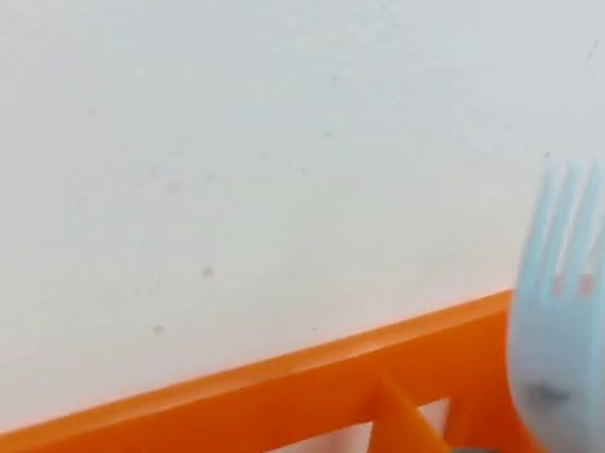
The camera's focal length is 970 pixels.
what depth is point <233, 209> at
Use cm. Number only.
26.5
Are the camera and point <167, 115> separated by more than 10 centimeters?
Yes.
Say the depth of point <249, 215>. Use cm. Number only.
26.9
